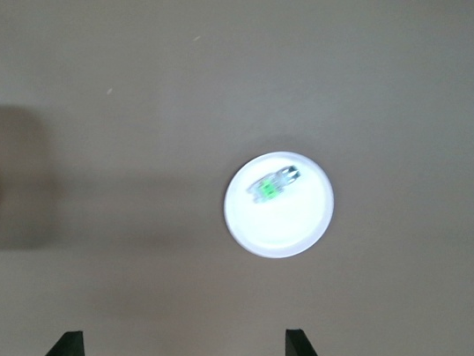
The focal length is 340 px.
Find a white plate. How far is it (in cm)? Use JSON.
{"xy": [277, 228], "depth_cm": 60.9}
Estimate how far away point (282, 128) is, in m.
0.58
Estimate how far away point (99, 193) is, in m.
0.60
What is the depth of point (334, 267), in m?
0.62
